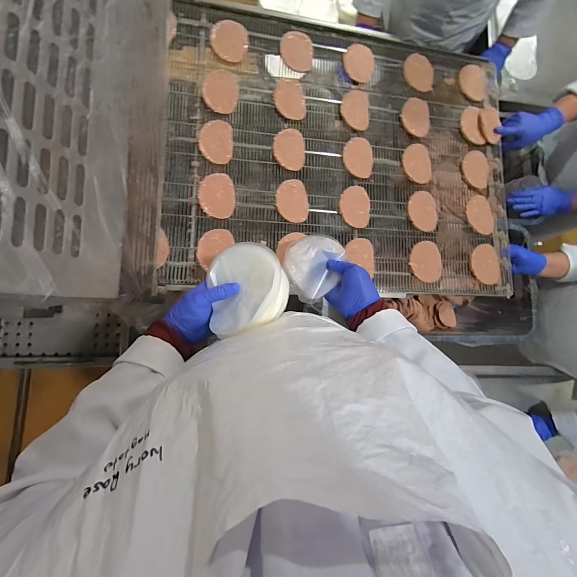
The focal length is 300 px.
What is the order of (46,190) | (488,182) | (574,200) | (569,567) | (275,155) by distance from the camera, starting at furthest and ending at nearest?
1. (574,200)
2. (488,182)
3. (275,155)
4. (46,190)
5. (569,567)

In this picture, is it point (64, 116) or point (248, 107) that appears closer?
point (64, 116)

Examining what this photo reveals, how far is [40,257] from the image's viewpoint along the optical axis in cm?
31.1

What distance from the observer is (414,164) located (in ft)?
2.242

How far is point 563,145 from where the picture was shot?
0.934m

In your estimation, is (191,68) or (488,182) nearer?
(191,68)

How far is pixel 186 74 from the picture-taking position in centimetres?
64.2

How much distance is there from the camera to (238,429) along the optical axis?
14.1cm

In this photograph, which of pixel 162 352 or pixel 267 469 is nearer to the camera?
pixel 267 469

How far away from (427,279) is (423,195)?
0.186 metres

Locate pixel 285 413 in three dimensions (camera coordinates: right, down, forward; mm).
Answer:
(-1, 63, 153)

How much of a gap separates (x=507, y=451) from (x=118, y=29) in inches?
24.11

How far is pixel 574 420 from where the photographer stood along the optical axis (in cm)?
82.8

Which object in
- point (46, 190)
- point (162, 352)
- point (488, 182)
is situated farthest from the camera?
point (488, 182)

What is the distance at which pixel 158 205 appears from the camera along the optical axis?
53.0 centimetres

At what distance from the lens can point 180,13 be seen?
0.646m

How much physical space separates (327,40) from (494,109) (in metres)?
0.442

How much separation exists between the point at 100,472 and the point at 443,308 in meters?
1.118

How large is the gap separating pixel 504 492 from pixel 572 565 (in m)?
0.035

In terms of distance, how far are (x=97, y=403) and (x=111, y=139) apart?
0.323m

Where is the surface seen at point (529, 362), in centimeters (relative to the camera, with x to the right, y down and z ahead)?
(77.8, 23.8, 95.9)

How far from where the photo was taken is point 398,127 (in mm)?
703

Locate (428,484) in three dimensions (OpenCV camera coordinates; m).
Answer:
(0.059, 0.082, 0.126)
